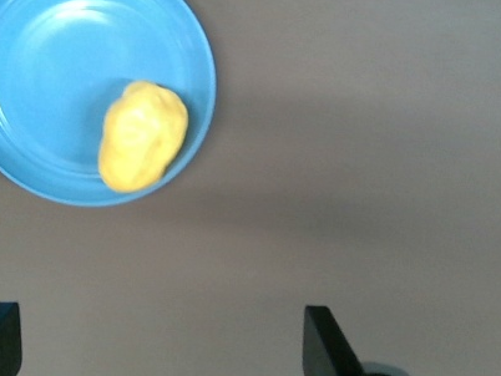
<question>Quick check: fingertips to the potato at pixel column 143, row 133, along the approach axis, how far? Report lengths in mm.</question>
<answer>Around 198 millimeters.</answer>
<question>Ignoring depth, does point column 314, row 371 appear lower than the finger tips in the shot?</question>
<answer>Yes.</answer>
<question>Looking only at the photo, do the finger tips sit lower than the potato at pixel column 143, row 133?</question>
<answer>Yes.</answer>
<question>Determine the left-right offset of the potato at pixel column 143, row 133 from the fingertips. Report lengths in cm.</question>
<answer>Left 2.8 centimeters.</answer>
